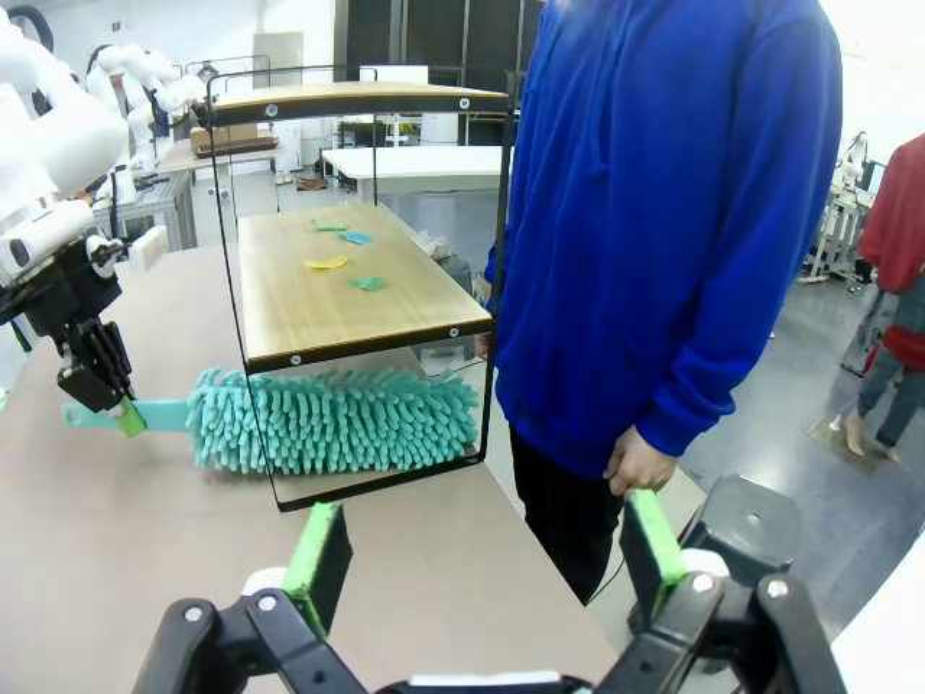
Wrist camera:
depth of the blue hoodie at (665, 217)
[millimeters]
~440 mm
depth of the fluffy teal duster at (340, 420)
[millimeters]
~475 mm
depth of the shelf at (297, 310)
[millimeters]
~432 mm
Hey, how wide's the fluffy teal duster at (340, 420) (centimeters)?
~9.9 cm
